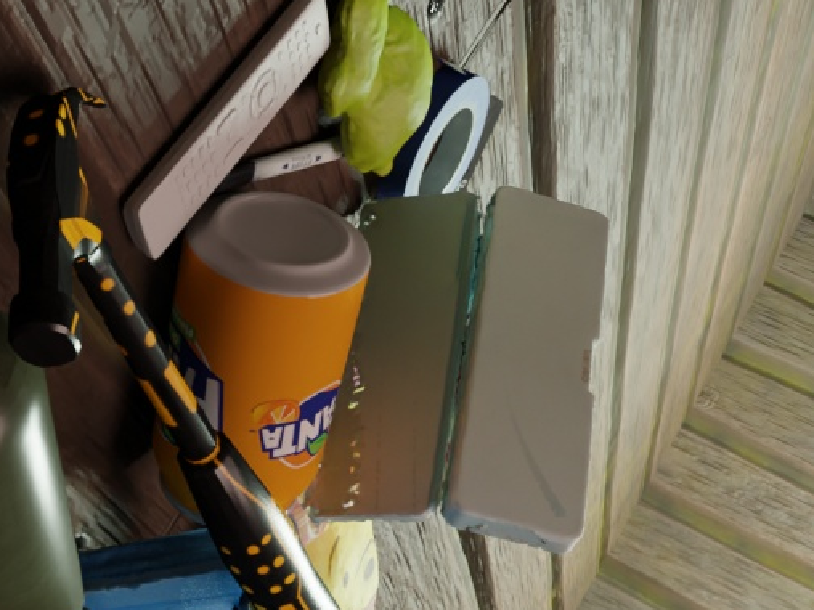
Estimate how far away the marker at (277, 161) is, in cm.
67.4
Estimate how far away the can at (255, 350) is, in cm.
65.1
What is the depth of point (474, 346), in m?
0.704
